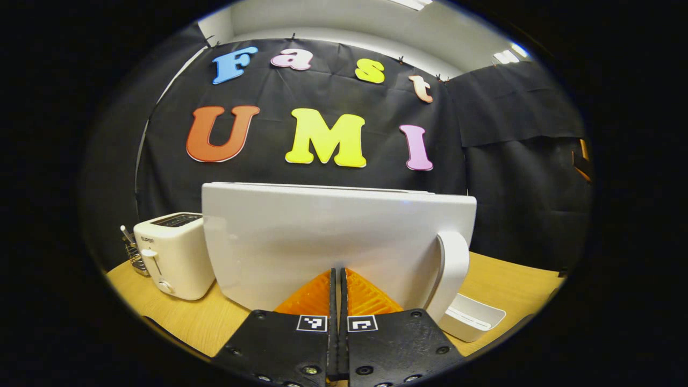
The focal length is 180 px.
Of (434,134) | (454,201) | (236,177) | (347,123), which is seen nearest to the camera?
(454,201)

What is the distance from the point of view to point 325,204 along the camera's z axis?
145mm

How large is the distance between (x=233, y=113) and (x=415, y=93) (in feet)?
3.402

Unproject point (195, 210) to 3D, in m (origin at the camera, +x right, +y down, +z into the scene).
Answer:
(-0.580, 0.065, 0.498)

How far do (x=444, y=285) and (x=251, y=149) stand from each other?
2.388ft

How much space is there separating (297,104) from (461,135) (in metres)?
1.035

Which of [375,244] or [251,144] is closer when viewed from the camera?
[375,244]

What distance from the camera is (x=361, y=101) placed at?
766 mm

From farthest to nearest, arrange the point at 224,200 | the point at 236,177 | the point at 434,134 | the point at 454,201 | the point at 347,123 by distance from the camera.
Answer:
the point at 434,134 > the point at 347,123 > the point at 236,177 > the point at 224,200 > the point at 454,201

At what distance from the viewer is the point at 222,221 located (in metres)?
0.161

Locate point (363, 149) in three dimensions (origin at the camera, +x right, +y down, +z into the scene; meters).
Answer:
(0.100, -0.247, 0.767)

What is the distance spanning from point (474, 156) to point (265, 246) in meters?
1.174

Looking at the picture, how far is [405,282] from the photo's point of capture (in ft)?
0.471

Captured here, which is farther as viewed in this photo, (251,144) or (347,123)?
(347,123)

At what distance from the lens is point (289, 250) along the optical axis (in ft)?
0.501

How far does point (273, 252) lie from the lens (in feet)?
0.510

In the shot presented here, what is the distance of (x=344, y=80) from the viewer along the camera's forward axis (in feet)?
2.395

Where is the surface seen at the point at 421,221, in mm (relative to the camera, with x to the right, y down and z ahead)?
(71, 25, 140)

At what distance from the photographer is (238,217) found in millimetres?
157

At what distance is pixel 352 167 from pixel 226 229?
0.647 metres

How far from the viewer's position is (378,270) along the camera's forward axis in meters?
0.146

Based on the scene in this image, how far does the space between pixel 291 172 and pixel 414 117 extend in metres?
0.751
